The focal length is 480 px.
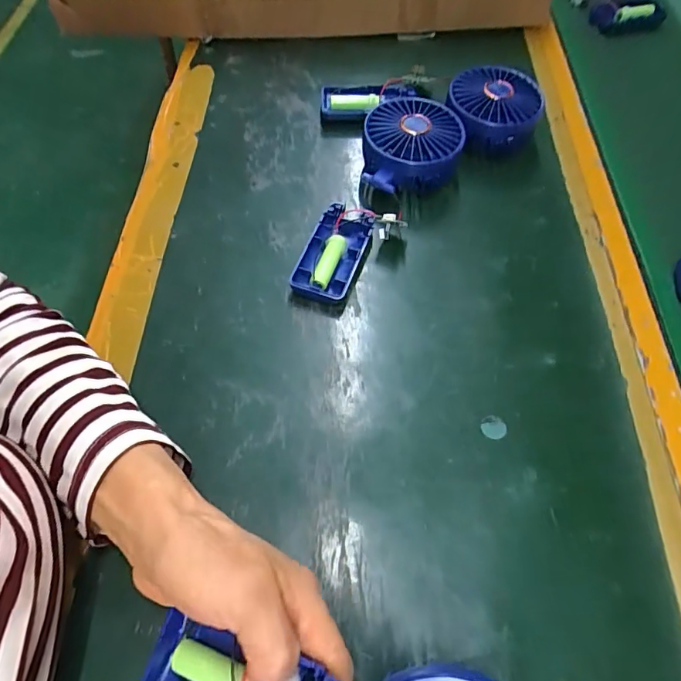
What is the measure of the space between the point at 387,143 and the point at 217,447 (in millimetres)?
285

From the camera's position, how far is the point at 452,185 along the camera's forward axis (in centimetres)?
46.5

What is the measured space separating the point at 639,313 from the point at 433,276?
16.4 centimetres

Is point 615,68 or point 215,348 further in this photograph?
point 615,68

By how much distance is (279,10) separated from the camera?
0.516m

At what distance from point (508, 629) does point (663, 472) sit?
0.145 m

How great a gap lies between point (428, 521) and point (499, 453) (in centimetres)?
6.7

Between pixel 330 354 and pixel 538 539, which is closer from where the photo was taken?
pixel 538 539

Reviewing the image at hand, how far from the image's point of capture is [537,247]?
41.2 cm

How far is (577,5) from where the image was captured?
641mm

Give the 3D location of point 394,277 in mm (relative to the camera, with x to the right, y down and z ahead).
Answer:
(45, -53, 402)

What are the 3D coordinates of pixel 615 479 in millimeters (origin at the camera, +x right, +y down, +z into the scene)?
(176, 89, 308)

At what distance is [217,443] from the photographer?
0.314 m

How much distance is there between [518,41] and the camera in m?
0.583

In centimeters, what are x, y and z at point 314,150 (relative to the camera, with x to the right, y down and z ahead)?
(-2.5, -18.3, 46.4)

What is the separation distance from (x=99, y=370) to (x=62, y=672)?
16.0 centimetres

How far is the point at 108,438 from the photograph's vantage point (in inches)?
9.22

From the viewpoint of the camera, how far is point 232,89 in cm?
51.2

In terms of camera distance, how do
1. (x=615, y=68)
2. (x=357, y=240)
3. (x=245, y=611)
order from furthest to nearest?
(x=615, y=68), (x=357, y=240), (x=245, y=611)

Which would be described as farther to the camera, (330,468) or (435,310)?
(435,310)

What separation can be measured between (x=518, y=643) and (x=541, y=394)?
6.23 inches

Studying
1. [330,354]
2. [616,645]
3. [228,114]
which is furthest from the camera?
[228,114]

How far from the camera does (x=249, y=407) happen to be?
1.088 feet
